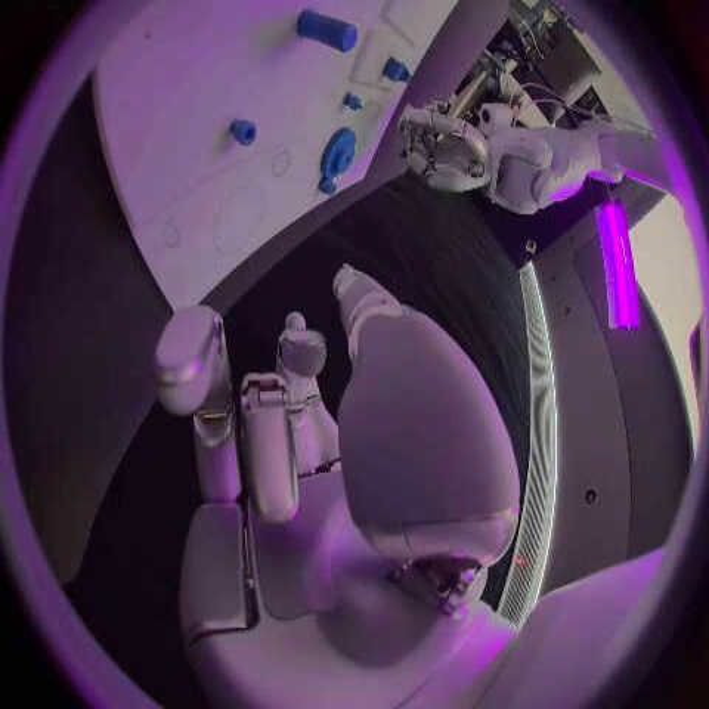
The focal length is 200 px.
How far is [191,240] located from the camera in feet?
0.406

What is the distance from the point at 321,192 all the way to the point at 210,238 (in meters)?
0.190

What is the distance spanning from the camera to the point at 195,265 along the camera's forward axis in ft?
0.476

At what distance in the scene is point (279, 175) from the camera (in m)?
0.170

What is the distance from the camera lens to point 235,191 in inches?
5.34

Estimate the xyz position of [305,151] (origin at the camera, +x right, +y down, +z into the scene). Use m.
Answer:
(-0.048, -0.180, 0.174)

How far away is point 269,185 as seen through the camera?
16.8cm

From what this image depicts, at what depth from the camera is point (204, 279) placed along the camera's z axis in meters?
0.168

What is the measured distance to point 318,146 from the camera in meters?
0.185

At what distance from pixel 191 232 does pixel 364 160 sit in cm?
32.2

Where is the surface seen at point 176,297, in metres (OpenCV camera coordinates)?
(-0.160, -0.042, 0.142)

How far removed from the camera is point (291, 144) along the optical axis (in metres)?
0.151

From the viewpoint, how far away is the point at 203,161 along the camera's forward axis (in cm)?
8.9

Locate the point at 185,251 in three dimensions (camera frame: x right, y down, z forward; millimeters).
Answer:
(-136, -68, 125)
